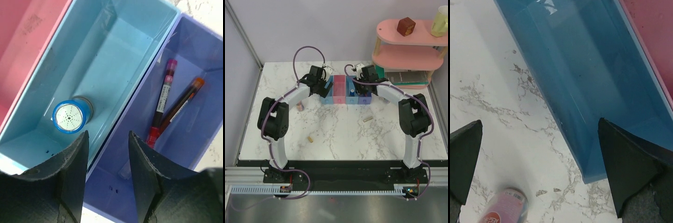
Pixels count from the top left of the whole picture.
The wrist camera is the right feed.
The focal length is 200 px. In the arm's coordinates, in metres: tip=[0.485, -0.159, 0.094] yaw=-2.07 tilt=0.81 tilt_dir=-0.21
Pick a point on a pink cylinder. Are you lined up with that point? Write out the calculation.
Pink cylinder: at (505, 208)
Spot straight below the gripper: (559, 109)
Error right in the picture ≈ -0.053 m
Error up in the picture ≈ -0.106 m
Picture right, in the arm's axes = (cos(yaw), sin(yaw)) = (cos(-2.07), sin(-2.07)) = (-0.479, -0.878)
Picture up, in the arm's axes = (-sin(yaw), cos(yaw)) = (0.878, -0.479)
Move = error right × picture right + error up × picture up = -0.053 × (-0.479, -0.878) + (-0.106) × (0.878, -0.479) = (-0.068, 0.097) m
Goal = tip + move = (0.485, -0.159) + (-0.068, 0.097) = (0.417, -0.062) m
Distance to move = √((-0.068)² + 0.097²) = 0.118 m
Lined up (within 0.02 m)? 0.118 ≥ 0.02, so no
